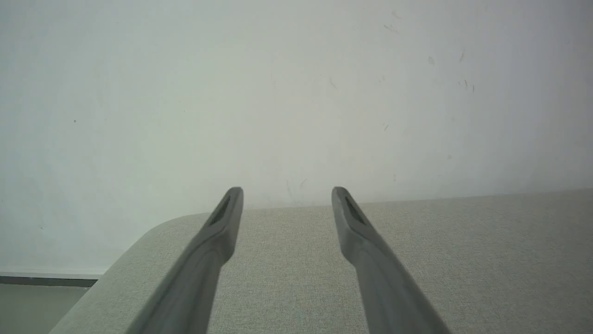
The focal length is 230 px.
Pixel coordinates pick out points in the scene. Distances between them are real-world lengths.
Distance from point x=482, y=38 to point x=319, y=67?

approx 330 mm

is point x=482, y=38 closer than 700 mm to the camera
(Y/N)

Y

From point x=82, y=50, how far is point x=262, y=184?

Roughly 517 mm.

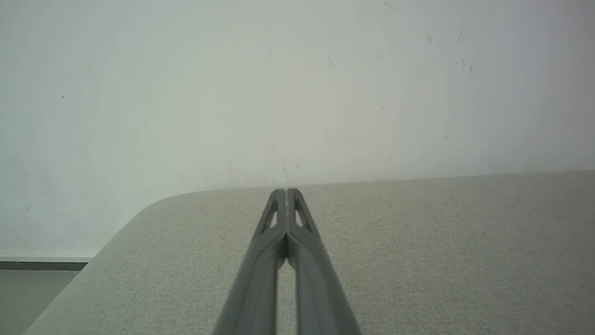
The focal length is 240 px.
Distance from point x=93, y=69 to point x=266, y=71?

approx 400 mm

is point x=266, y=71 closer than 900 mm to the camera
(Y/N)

Y

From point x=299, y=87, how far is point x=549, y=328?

Roughly 506 mm.

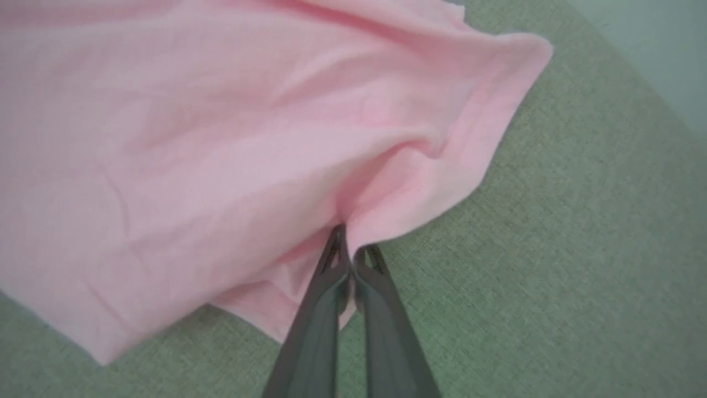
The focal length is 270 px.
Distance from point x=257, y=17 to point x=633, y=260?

approx 240 mm

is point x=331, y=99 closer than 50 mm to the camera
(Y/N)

N

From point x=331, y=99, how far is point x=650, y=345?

Roughly 227 mm.

